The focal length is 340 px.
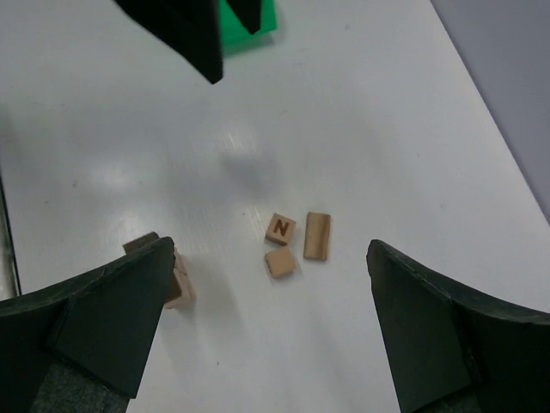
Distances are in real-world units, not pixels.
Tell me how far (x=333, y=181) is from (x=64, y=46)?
0.439m

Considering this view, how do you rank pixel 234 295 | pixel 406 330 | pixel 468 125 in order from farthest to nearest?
pixel 468 125 > pixel 234 295 > pixel 406 330

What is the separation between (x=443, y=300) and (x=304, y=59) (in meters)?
0.503

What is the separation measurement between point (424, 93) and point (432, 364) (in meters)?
0.524

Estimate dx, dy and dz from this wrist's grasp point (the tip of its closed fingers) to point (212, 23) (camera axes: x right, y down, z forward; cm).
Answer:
(-3.8, -13.1, 6.0)

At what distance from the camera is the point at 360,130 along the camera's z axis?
1.629 ft

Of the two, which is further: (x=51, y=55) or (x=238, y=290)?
(x=51, y=55)

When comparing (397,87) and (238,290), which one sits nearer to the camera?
(238,290)

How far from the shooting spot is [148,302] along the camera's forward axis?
123mm

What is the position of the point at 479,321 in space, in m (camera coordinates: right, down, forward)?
(0.038, 0.023, 0.065)

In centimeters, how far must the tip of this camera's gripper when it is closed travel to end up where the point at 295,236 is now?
29.9

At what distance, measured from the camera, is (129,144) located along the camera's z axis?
45.8cm

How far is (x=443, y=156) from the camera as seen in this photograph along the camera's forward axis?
1.638ft

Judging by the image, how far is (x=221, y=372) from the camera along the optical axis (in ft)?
1.297

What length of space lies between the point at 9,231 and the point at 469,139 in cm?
64.8

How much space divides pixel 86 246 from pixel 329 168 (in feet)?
1.091

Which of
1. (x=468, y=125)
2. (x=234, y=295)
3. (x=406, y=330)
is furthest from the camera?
(x=468, y=125)

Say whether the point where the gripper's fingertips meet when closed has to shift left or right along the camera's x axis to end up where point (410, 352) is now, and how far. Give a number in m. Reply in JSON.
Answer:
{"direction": "right", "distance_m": 0.043}

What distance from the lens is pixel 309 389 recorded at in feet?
1.310

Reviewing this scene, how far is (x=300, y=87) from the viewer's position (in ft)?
1.662

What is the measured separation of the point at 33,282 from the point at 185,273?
0.184 m

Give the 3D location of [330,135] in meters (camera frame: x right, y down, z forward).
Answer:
(0.070, -0.100, 0.490)

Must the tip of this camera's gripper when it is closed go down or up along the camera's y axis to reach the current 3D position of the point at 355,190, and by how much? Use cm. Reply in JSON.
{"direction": "up", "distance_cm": 3.8}

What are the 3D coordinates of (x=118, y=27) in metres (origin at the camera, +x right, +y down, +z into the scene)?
(-0.248, -0.269, 0.507)

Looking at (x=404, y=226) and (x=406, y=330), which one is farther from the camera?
(x=404, y=226)

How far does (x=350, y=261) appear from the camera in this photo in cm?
44.4

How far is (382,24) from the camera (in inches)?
21.89
